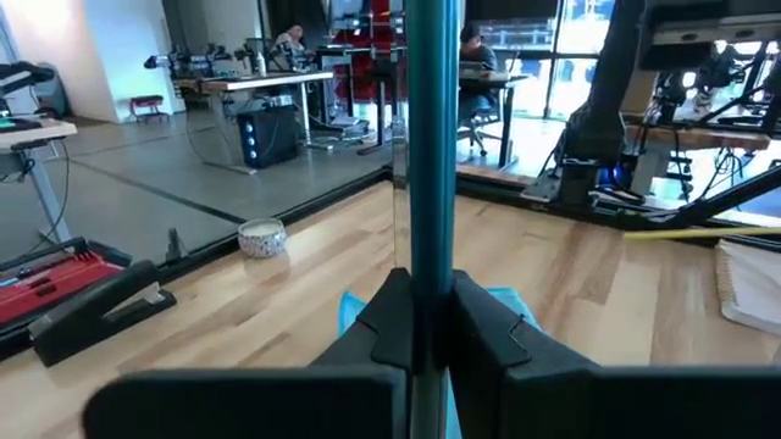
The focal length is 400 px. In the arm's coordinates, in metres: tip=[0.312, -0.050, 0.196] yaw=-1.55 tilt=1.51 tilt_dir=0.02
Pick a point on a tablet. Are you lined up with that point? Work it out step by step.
Tablet: at (430, 145)
Spot straight below the gripper: below the picture
Error right in the picture ≈ -0.005 m
Error up in the picture ≈ -0.015 m (measured parallel to the ground, though from here the point appears above the landing spot)
Picture right, in the arm's axes = (cos(yaw), sin(yaw)) = (cos(-1.55), sin(-1.55)) = (0.021, -1.000)
Picture up, in the arm's axes = (-sin(yaw), cos(yaw)) = (1.000, 0.021)
Move = error right × picture right + error up × picture up = -0.005 × (0.021, -1.000) + (-0.015) × (1.000, 0.021) = (-0.015, 0.005) m
New position = tip + move = (0.312, -0.050) + (-0.015, 0.005) = (0.297, -0.045) m
Distance to move = √((-0.015)² + 0.005²) = 0.016 m
Lined up (within 0.02 m)? 0.016 < 0.02, so yes
